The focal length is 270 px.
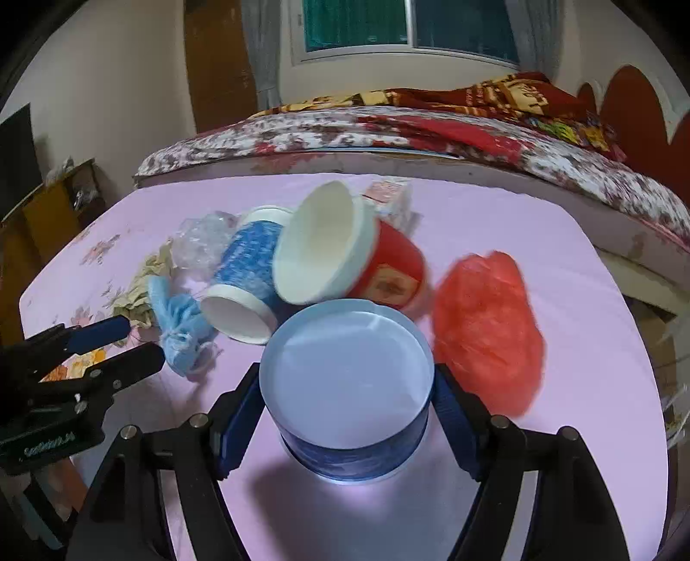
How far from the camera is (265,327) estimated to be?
158 millimetres

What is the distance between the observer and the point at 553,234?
0.852 ft

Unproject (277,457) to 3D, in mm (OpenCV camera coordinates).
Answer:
(-38, 87, 121)

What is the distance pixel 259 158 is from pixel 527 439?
629 mm

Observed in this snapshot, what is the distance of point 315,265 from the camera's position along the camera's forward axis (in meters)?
0.13

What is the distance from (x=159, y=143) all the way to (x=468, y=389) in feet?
9.43

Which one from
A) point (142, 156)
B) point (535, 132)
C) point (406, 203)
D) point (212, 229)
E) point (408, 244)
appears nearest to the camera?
point (408, 244)

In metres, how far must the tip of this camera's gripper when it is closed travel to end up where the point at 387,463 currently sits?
0.05

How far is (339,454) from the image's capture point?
81mm

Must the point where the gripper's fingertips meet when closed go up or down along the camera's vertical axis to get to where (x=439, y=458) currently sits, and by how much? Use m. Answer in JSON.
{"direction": "down", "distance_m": 0.048}

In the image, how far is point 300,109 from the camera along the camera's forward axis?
104.6cm

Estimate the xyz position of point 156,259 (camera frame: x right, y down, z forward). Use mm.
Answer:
(-190, -38, 211)

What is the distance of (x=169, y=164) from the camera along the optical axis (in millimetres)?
585

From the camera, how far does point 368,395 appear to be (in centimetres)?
9.0

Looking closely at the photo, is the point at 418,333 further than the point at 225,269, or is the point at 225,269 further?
the point at 225,269

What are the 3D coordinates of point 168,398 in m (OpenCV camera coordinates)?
(-0.128, 0.072, 0.147)

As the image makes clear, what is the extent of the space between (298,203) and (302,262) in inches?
9.47

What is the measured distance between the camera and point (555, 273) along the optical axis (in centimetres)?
20.7

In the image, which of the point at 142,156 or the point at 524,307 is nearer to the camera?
the point at 524,307

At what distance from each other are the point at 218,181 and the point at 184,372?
1.627 feet

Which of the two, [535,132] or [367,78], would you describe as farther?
[367,78]

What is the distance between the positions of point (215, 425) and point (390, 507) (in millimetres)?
92

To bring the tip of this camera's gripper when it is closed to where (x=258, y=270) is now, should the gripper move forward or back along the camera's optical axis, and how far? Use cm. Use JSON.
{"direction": "forward", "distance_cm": 2.4}

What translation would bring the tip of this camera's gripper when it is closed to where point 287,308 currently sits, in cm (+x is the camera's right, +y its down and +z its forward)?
(-3.8, -2.9, 3.3)

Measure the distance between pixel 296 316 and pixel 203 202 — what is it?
0.42 meters

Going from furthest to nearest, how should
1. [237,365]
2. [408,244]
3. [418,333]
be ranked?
1. [237,365]
2. [408,244]
3. [418,333]

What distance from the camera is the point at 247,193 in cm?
40.8
